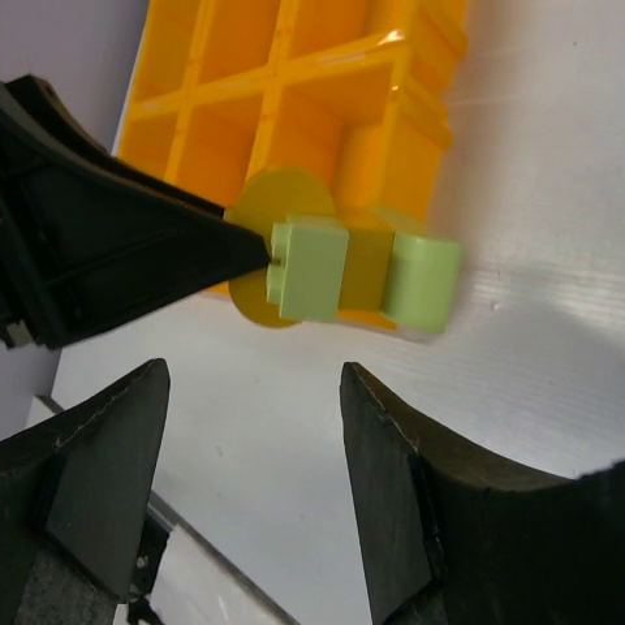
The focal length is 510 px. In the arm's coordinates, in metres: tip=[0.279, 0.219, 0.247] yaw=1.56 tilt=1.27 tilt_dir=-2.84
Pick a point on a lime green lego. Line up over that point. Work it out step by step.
Lime green lego: at (423, 270)
Where the gripper would land: (536, 412)
Gap right in the picture ~ 0.031 m (measured in the arm's xy plane; from this camera angle, the point appears left of the landing spot)
Gap up in the picture ~ 0.037 m
Picture right, in the arm's axes = (cos(yaw), sin(yaw)) = (cos(1.56), sin(1.56)) = (0.011, 1.000)
Picture up, in the arm's axes = (-sin(yaw), cos(yaw)) = (-1.000, 0.011)
Move = gap right * picture right + gap up * picture up = 0.031 * (0.011, 1.000) + 0.037 * (-1.000, 0.011) = (-0.037, 0.031) m
Goal = tip + move = (0.279, 0.219) + (-0.037, 0.031) = (0.242, 0.250) m
Length of the move = sqrt((-0.037)**2 + 0.031**2) = 0.048 m
Already lined up (within 0.02 m)? 0.048 >= 0.02, so no
